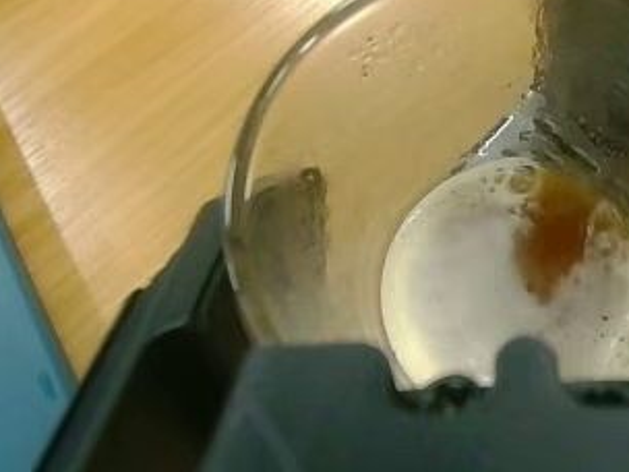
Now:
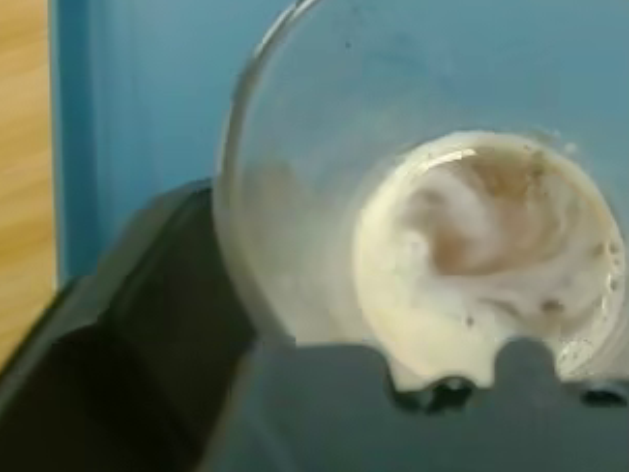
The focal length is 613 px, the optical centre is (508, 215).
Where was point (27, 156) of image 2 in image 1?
out of view
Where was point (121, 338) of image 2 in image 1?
on the gripper
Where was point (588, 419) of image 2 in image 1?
on the gripper
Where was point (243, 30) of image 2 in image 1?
out of view
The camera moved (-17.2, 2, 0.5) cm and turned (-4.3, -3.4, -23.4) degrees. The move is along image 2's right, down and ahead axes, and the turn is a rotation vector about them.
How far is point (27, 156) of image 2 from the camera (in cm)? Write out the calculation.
In image 1: out of view, so can't triangulate
Depth by eye ≈ 15.8 cm
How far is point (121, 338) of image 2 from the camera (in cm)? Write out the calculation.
In image 1: it moves with the camera, so can't triangulate
Depth by eye ≈ 7.4 cm
